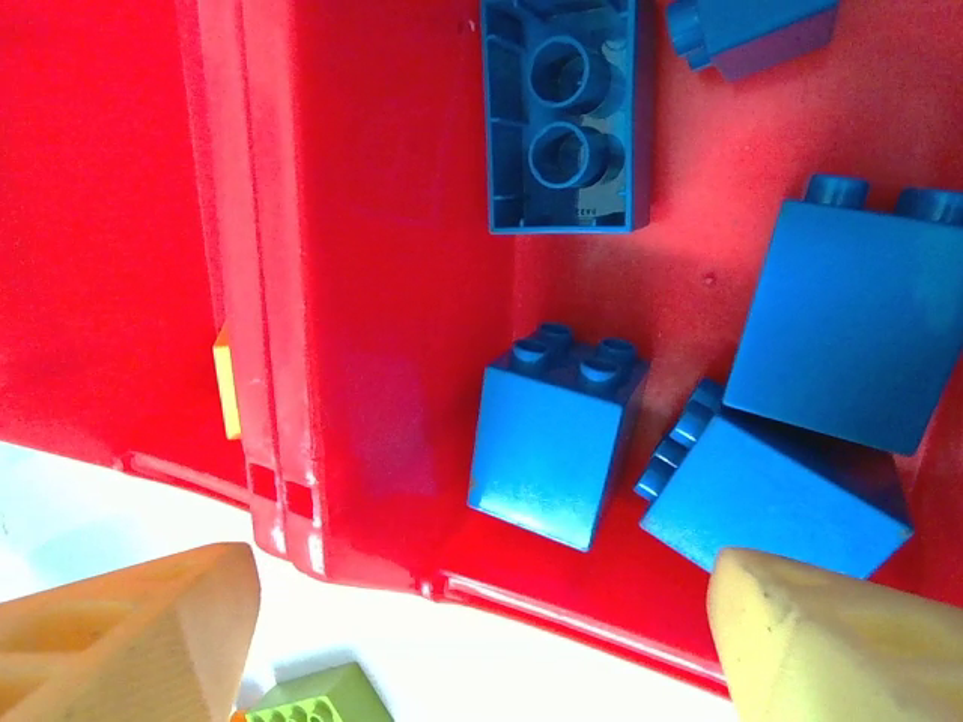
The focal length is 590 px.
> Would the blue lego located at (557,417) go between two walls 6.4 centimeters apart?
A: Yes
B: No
A
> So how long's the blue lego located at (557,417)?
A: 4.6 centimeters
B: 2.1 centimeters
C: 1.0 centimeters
A
